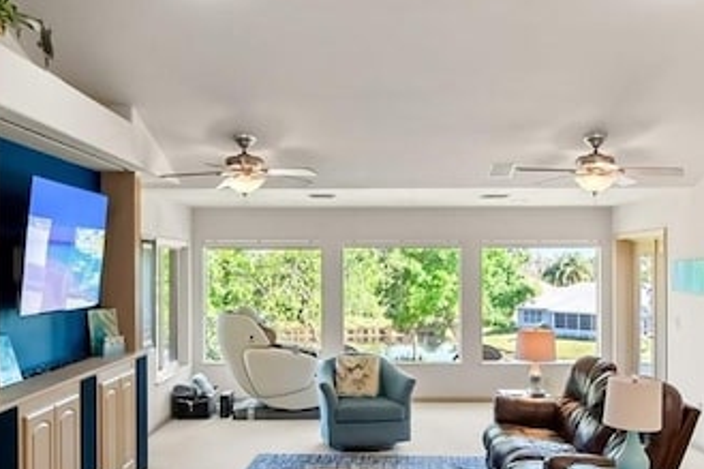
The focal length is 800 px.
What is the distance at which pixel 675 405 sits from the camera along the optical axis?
4180 mm

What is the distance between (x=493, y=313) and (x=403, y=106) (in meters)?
4.32

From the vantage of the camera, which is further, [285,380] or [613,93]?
[285,380]

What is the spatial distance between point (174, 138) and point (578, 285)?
207 inches

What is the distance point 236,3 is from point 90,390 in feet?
8.33

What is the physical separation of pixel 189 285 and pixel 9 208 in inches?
182

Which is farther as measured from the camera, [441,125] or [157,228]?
[157,228]

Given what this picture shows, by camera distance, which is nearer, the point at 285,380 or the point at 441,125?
the point at 441,125

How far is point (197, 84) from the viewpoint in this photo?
5.58m

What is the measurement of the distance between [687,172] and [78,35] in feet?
15.7

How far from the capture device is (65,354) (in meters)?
5.50

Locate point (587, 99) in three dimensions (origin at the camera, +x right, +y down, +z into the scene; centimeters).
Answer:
(165, -94, 552)

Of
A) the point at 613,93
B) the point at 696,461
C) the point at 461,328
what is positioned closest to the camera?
the point at 613,93

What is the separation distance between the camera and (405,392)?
706 centimetres

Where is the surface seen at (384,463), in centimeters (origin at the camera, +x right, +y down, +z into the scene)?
(27, 186, 650)

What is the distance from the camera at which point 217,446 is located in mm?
7234

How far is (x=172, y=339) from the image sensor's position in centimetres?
914

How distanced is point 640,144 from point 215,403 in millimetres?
5136

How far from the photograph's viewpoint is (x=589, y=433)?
5076 mm

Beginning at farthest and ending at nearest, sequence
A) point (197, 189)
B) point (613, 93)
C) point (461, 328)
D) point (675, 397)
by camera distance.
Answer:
point (461, 328) > point (197, 189) > point (613, 93) > point (675, 397)

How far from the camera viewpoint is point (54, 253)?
4.82m

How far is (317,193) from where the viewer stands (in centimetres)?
793

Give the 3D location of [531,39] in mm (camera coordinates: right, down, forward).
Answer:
(1108, -1193, 4874)
